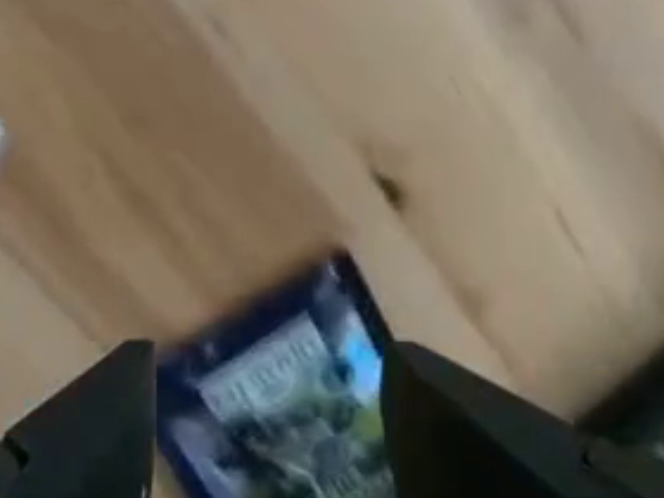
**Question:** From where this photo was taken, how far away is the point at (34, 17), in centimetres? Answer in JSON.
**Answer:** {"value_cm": 15.8}

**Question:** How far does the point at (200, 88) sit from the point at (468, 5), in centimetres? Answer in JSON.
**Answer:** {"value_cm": 6.8}

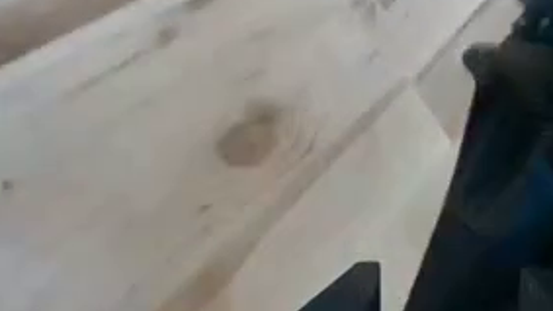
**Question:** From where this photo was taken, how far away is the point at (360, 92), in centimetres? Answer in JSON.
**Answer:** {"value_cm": 30.2}

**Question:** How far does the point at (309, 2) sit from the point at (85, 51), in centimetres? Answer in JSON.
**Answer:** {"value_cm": 11.0}

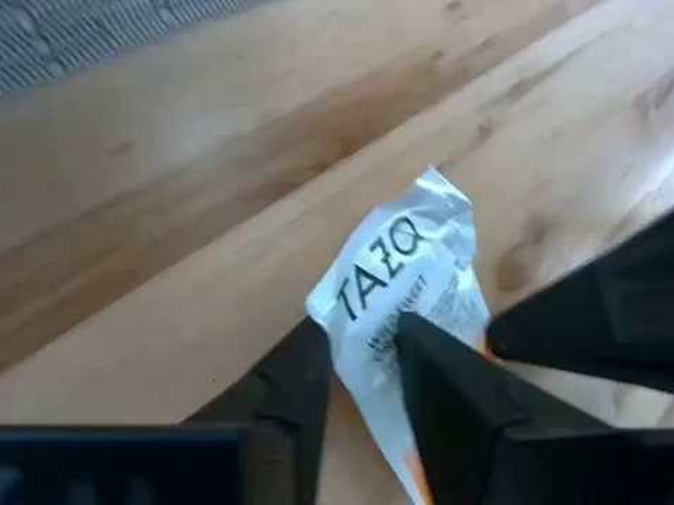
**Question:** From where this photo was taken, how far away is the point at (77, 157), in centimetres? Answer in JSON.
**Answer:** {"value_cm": 8.3}

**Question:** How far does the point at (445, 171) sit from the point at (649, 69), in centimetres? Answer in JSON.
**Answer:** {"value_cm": 14.2}

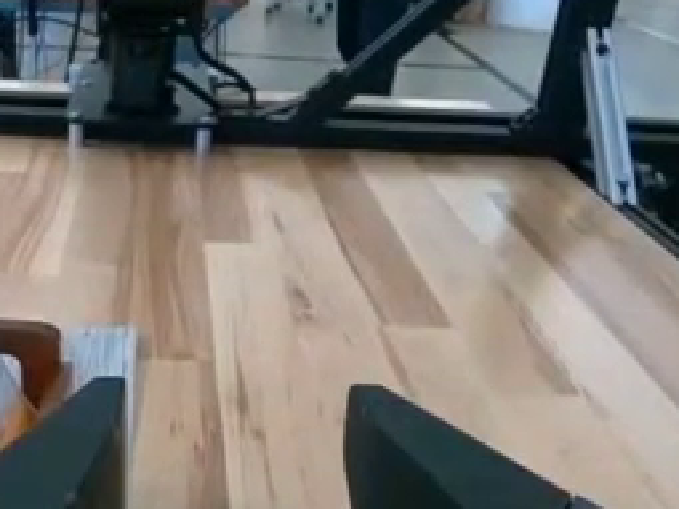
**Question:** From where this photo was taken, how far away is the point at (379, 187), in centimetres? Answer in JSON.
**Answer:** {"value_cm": 69.5}

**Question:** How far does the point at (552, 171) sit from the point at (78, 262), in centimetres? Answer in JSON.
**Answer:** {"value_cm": 43.9}

